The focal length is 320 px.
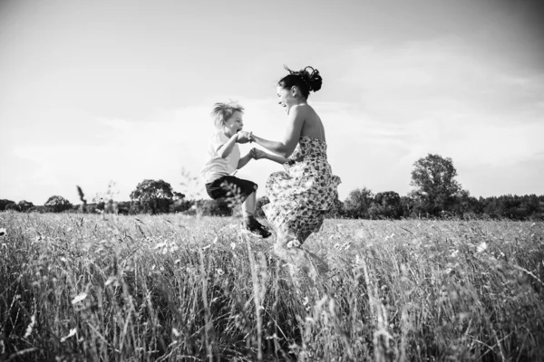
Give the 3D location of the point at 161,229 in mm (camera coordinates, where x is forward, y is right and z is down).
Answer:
(6395, -2224, 979)

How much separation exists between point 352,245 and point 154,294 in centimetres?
233

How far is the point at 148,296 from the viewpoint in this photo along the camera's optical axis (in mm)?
2090

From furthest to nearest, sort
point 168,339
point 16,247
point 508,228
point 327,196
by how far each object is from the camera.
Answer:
point 508,228
point 16,247
point 327,196
point 168,339

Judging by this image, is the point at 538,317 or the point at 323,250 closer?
the point at 538,317

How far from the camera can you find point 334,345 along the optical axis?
2.18m

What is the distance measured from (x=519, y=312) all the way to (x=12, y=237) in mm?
6177

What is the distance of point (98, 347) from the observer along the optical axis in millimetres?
2180

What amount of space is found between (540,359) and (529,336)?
0.60 meters

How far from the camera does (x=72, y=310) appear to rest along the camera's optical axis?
7.91ft

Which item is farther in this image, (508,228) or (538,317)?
(508,228)

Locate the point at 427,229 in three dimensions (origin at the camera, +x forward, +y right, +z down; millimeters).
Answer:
(7195, 3533, 1102)

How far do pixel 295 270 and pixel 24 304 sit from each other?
246 cm

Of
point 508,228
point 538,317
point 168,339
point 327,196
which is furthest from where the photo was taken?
point 508,228

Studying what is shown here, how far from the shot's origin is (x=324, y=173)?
3418 mm

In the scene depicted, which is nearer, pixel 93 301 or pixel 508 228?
pixel 93 301

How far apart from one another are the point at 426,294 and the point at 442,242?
2.14 meters

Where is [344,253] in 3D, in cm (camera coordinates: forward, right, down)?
(362, 82, 83)

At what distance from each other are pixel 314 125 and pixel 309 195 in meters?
0.78

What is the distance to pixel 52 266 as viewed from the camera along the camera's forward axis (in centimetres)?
286

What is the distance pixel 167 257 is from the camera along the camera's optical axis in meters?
3.94

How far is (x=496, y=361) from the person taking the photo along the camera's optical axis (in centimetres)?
215

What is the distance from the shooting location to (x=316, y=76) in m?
3.71
